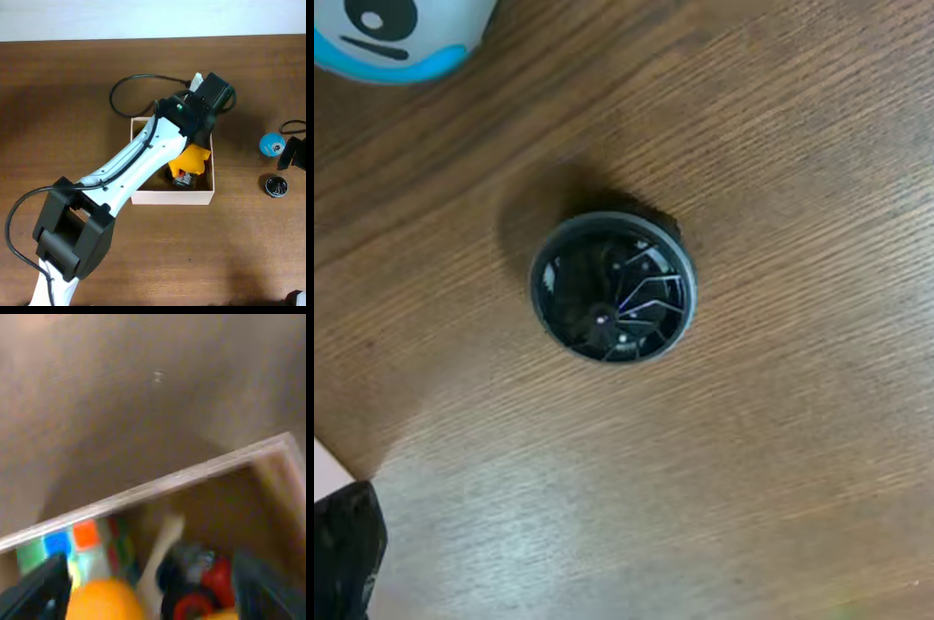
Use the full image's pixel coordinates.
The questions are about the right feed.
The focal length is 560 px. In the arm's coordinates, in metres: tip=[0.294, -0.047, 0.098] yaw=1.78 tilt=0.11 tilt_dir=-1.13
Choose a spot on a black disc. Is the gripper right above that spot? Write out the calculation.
Black disc: pixel (614, 288)
Where the gripper would land: (682, 300)
Error right in the image ≈ -0.021 m
Error up in the image ≈ 0.004 m
Image right, in the arm's axes = (cos(yaw), sin(yaw)) = (cos(1.78), sin(1.78)) = (-0.208, 0.978)
Image up, in the arm's axes = (-sin(yaw), cos(yaw)) = (-0.978, -0.208)
Move = error right * image right + error up * image up = -0.021 * (-0.208, 0.978) + 0.004 * (-0.978, -0.208) = (0.000, -0.021) m
New position = tip + move = (0.294, -0.047) + (0.000, -0.021) = (0.294, -0.068) m
Distance to move = sqrt(0.000^2 + (-0.021)^2) = 0.021 m
Lined up (within 0.02 m)? 0.021 >= 0.02, so no
